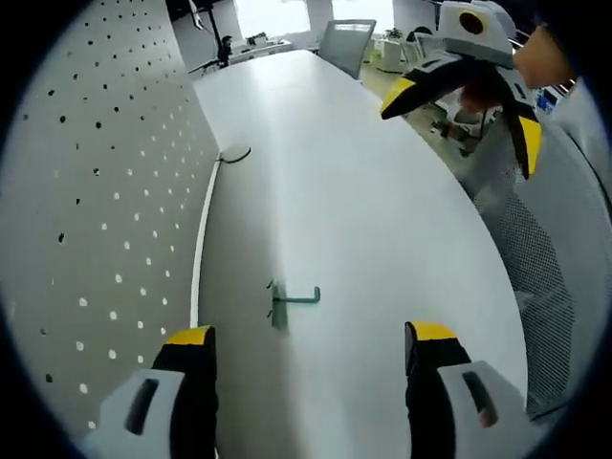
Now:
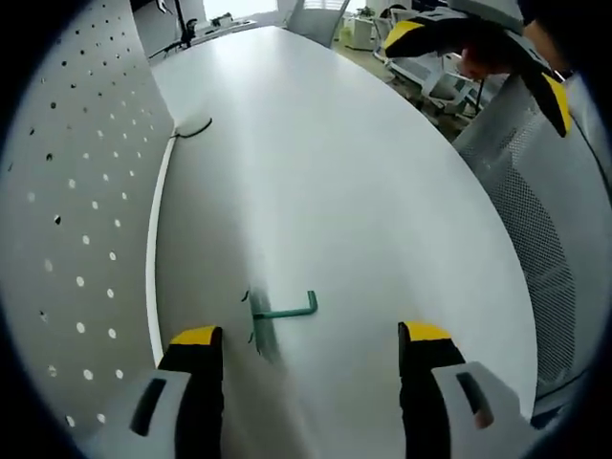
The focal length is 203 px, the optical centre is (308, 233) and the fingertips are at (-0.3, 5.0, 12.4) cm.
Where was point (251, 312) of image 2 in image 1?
[272, 296]
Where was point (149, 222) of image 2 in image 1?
[197, 238]
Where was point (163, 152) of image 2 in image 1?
[210, 174]
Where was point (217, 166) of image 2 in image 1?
[255, 191]
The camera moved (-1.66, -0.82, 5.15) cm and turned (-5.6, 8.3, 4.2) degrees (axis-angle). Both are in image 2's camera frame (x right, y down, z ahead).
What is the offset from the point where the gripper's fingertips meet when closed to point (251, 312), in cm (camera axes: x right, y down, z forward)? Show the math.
Same point in image 1: (272, 296)
Lens distortion: too large to triangulate
Depth by eye ≈ 12.3 cm
Right of the camera ≈ -3.8 cm
Down from the camera ≈ 5.2 cm
From the fingertips = (right, down, depth) − fingertips = (-3.8, 5.2, 12.3) − (-0.3, 5.0, 12.4) = (-3.5, 0.2, -0.1) cm
If I closed now, would that point be between the fingertips? maybe
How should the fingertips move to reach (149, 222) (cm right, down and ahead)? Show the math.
Same point in image 1: (197, 238)
Lens distortion: too large to triangulate
Depth by eye ≈ 14.4 cm
Right of the camera ≈ -14.6 cm
Down from the camera ≈ -1.0 cm
From the fingertips = (right, down, depth) − fingertips = (-14.6, -1.0, 14.4) − (-0.3, 5.0, 12.4) = (-14.3, -6.0, 2.0) cm
If I closed now, would that point be between the fingertips? no
